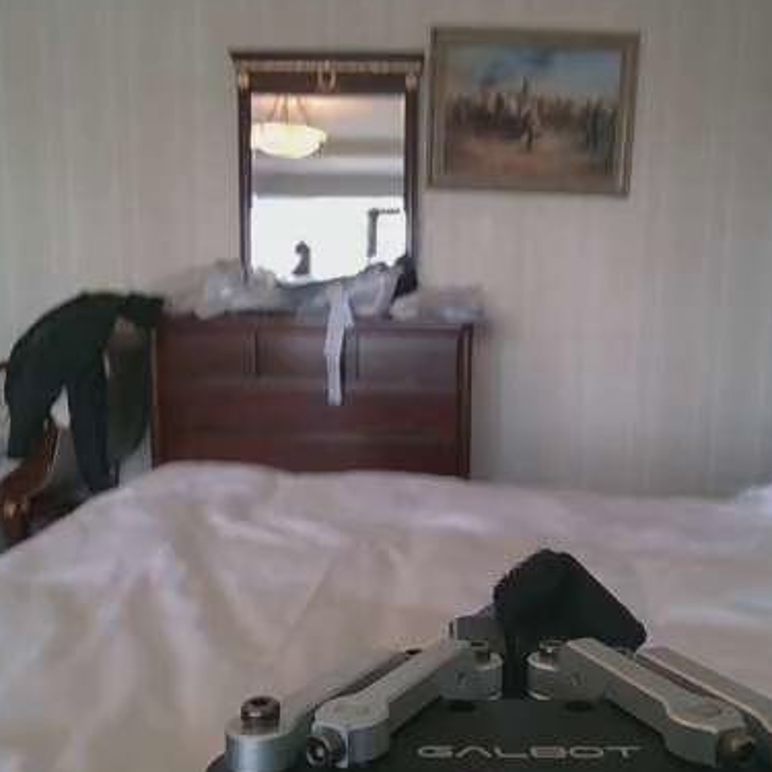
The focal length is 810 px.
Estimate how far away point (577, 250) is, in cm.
326.0
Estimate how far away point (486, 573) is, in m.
0.960
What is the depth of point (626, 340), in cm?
331.5
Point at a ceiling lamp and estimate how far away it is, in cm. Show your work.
Location: (287, 134)
Edge pixels: (270, 117), (308, 155)
Apparent size = sqrt((308 - 270)^2 + (155 - 117)^2) = 54 px
Actual size ≈ 20.5 cm
Depth = focal length * actual size / apparent size = 810 * 20.5 / 54 = 307.5 cm
